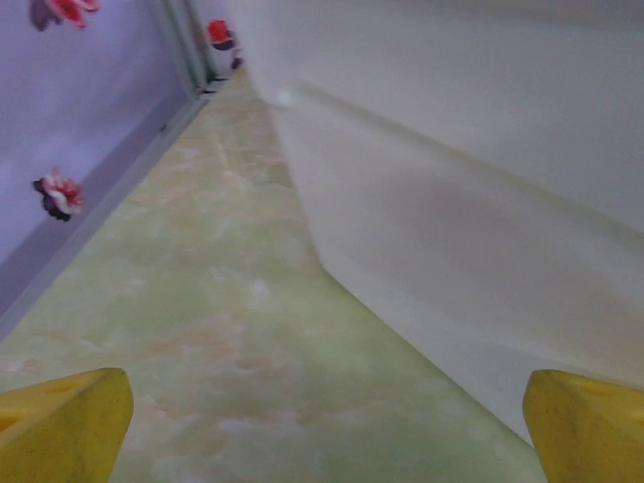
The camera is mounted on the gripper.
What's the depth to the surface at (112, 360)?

Roughly 19.5 centimetres.

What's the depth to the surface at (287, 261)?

Roughly 22.4 centimetres.

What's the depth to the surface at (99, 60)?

Roughly 35.2 centimetres.

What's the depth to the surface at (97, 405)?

Roughly 8.1 centimetres.

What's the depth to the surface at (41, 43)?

Roughly 30.2 centimetres.

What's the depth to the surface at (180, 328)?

Roughly 20.2 centimetres.

